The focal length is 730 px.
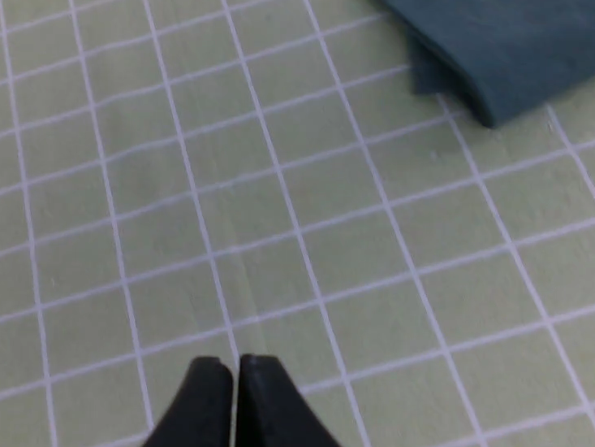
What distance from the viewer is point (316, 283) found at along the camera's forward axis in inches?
14.59

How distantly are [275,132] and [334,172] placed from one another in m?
0.042

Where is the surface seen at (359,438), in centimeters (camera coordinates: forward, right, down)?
(33.5, 2.7, 9.7)

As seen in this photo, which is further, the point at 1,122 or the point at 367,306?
the point at 1,122

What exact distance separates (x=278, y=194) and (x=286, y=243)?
0.097 ft

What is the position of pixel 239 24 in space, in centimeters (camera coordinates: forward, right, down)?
(45.0, -3.5, -12.2)

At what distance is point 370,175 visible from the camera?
397 mm

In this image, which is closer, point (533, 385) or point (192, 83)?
point (533, 385)

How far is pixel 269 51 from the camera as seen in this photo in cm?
43.9

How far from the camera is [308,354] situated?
0.354m

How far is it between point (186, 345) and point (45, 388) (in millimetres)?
74

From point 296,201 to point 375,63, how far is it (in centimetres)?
9.9

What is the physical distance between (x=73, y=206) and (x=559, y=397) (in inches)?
10.35

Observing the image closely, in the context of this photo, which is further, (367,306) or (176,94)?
(176,94)

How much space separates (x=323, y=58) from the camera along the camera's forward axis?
43.3 centimetres

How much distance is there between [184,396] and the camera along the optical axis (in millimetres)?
99

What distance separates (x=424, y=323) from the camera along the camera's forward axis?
14.08 inches

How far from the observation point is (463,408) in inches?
13.34

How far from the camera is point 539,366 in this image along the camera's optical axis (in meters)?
0.345

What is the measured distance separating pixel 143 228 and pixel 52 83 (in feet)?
0.403

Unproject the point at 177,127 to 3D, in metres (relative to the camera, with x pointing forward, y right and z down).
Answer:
(0.420, -0.069, -0.056)
